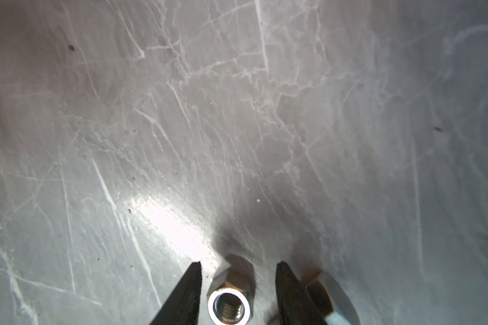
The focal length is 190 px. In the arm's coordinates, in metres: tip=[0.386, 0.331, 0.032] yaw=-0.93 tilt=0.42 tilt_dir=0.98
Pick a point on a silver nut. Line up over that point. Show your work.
Silver nut: pixel (229, 307)
Spot straight below the gripper: (240, 255)
Offset right in the image ≈ -0.005 m
Offset up in the image ≈ -0.023 m
Image right, in the arm's axes = (cos(yaw), sin(yaw)) = (cos(-0.93), sin(-0.93)) = (0.598, -0.802)
Image up, in the arm's axes = (-sin(yaw), cos(yaw)) = (0.802, 0.598)
Move = offset right * image right + offset up * image up = -0.005 * (0.598, -0.802) + (-0.023) * (0.802, 0.598) = (-0.021, -0.010) m
Goal = tip + move = (0.386, 0.331) + (-0.021, -0.010) = (0.365, 0.321) m
Length of the move = sqrt((-0.021)^2 + (-0.010)^2) = 0.023 m
Lined up before the move (within 0.02 m)? 0.023 >= 0.02, so no
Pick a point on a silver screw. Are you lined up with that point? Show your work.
Silver screw: pixel (337, 304)
Spot straight below the gripper: (240, 255)
Offset right in the image ≈ 0.046 m
Offset up in the image ≈ -0.007 m
Image right, in the arm's axes = (cos(yaw), sin(yaw)) = (cos(-0.93), sin(-0.93)) = (0.598, -0.802)
Image up, in the arm's axes = (-sin(yaw), cos(yaw)) = (0.802, 0.598)
Move = offset right * image right + offset up * image up = 0.046 * (0.598, -0.802) + (-0.007) * (0.802, 0.598) = (0.022, -0.041) m
Goal = tip + move = (0.386, 0.331) + (0.022, -0.041) = (0.408, 0.290) m
Length of the move = sqrt(0.022^2 + (-0.041)^2) = 0.047 m
Lined up (within 0.02 m)? 0.047 >= 0.02, so no
